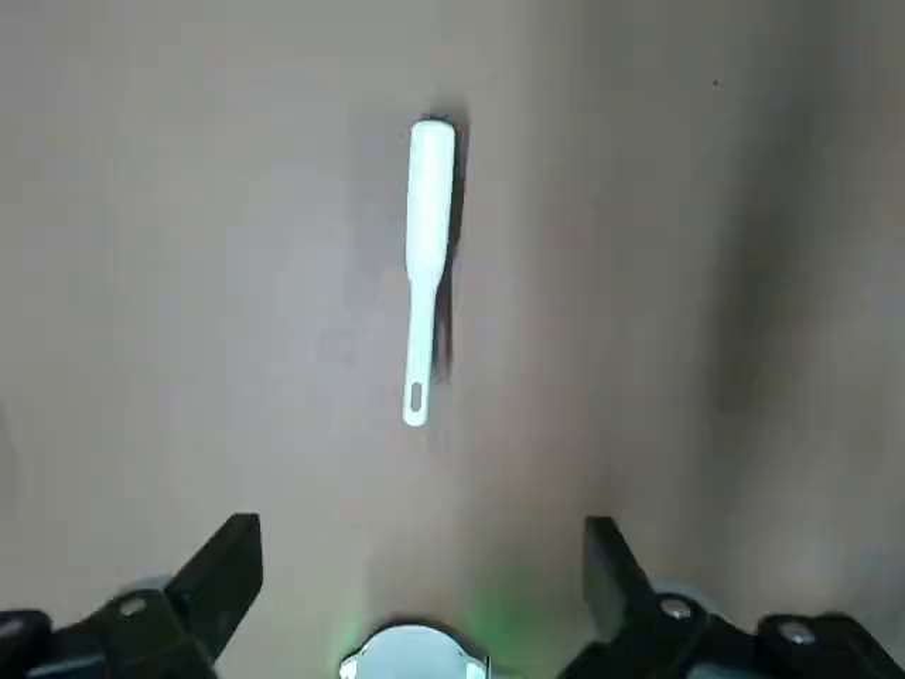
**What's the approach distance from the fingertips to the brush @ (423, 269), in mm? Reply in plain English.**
Ignoring sideways offset, the brush @ (423, 269) is ahead of the fingertips along the gripper's pointing direction by 373 mm.

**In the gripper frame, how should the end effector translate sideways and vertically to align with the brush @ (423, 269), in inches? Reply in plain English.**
The sideways and vertical offset from the gripper's axis to the brush @ (423, 269) is 1.1 in to the left and 3.0 in up.

